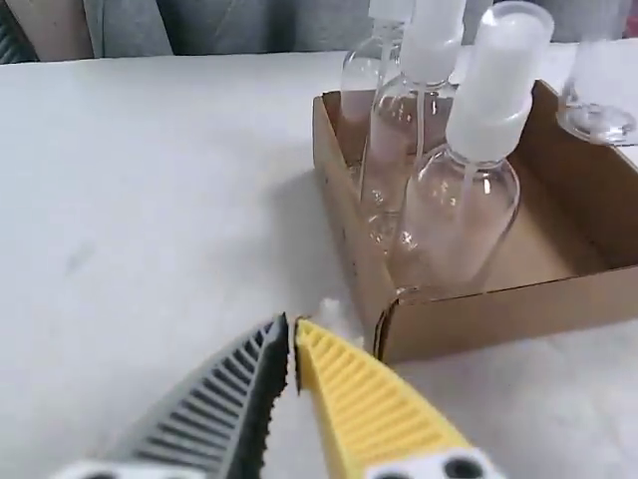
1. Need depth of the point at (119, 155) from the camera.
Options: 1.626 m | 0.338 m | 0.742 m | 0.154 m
0.338 m
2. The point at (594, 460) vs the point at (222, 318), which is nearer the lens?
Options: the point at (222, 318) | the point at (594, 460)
the point at (594, 460)
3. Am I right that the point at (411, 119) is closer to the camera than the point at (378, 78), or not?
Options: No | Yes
Yes
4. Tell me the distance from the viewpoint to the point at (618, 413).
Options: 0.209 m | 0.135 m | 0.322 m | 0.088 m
0.209 m
